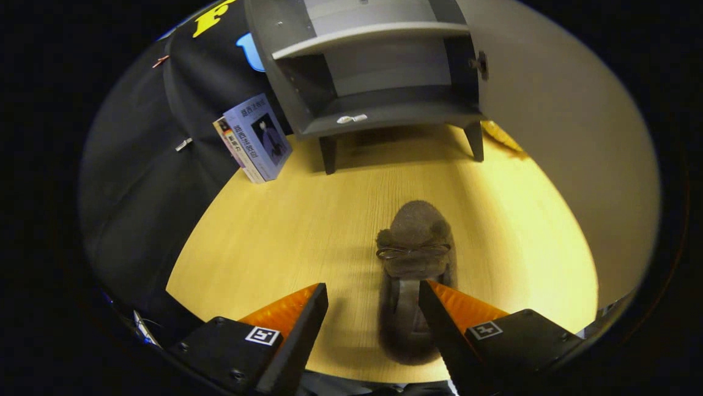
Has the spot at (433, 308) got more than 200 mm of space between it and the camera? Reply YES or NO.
NO
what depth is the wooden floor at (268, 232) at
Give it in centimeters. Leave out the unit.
37.3
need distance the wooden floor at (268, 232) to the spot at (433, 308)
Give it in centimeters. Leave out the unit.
34.5
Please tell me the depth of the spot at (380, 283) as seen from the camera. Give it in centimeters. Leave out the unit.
23.1
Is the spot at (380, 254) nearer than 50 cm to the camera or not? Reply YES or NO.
YES
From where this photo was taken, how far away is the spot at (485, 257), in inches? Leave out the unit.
8.2
